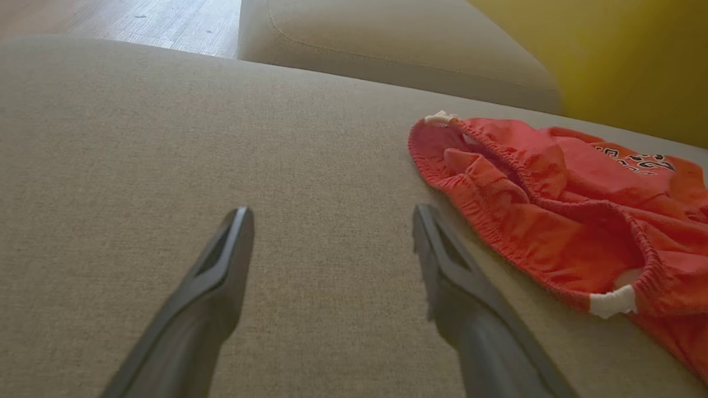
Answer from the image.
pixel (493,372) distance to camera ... 0.068 m
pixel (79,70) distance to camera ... 0.298 m
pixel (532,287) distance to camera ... 0.244 m
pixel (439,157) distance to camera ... 0.295 m
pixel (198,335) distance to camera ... 0.072 m
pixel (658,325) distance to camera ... 0.241 m
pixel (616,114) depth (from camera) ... 0.697 m
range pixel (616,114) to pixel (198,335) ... 0.802 m
